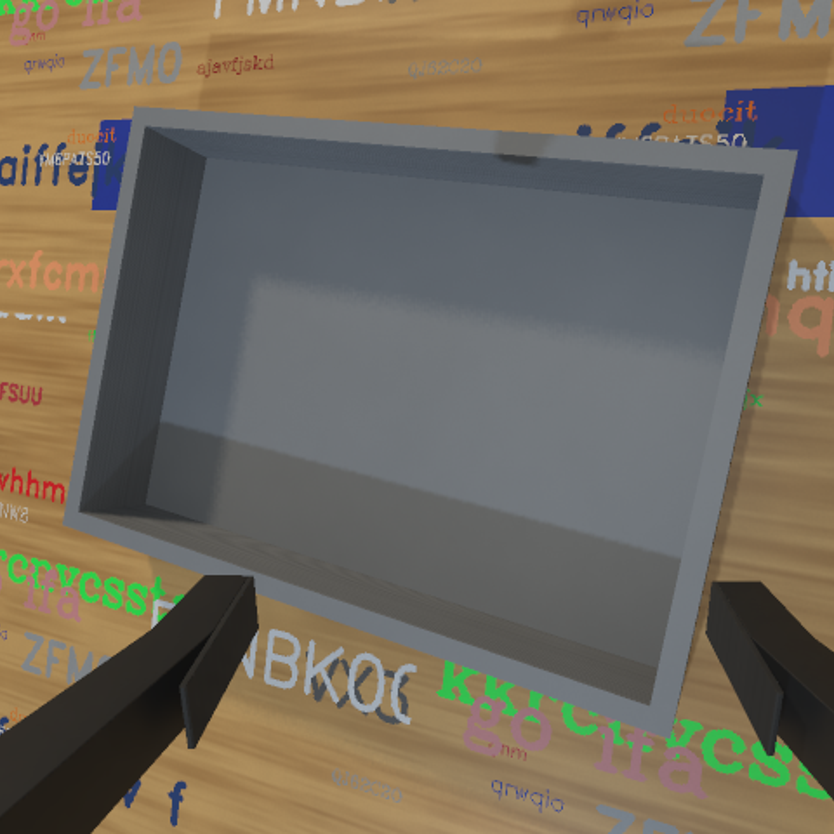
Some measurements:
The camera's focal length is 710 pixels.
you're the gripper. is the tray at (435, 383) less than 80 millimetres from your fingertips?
no

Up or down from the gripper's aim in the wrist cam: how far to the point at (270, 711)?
down: 113 millimetres

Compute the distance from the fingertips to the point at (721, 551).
approx. 110 millimetres

